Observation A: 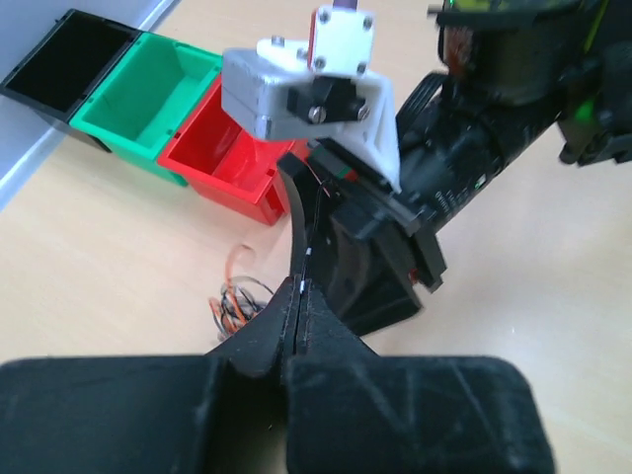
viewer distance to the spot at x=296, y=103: 14 centimeters
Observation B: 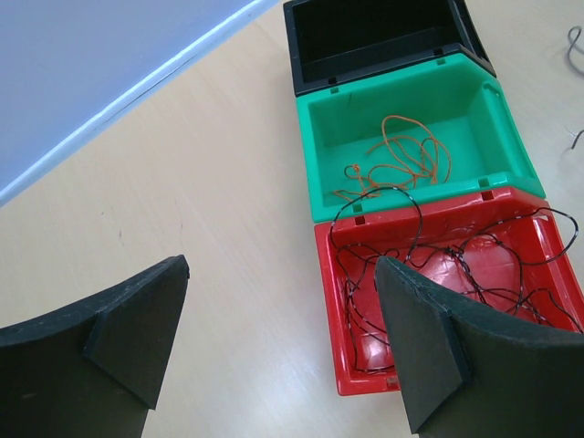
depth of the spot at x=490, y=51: 37 centimeters
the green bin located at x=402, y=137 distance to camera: 35 centimeters
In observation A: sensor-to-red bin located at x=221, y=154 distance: 45 centimeters
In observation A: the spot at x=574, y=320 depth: 36 centimeters
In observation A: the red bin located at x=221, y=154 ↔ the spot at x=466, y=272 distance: 30 centimeters
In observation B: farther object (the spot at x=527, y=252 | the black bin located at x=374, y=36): the black bin located at x=374, y=36
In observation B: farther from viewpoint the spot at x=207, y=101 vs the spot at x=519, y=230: the spot at x=207, y=101
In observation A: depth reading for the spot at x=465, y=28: 15 centimeters
